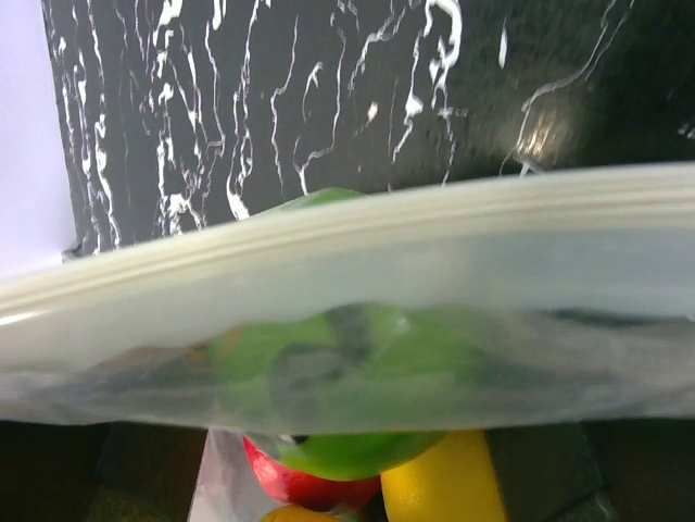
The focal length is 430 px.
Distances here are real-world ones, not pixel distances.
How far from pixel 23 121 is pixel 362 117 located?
0.49 metres

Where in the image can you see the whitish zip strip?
[348, 245]

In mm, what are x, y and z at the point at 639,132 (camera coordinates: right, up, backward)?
(85, 39, -124)

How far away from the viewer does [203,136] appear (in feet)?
0.91

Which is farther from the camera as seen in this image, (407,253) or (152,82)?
(152,82)

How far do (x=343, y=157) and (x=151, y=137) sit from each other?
0.20 metres

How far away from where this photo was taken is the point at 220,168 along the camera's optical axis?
27.2 centimetres

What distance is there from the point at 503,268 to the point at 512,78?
75 mm

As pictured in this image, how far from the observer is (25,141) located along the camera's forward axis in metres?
0.49

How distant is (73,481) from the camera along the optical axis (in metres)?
0.07

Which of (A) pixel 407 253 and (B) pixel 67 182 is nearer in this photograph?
(A) pixel 407 253

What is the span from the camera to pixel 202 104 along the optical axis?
267 mm

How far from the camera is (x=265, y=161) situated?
0.24 m

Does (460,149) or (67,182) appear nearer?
(460,149)

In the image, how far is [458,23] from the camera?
0.494 ft

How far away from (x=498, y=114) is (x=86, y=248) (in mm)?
515

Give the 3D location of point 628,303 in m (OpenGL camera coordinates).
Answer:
(0.068, -0.009, -0.103)

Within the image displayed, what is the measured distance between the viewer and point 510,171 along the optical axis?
15.2 cm
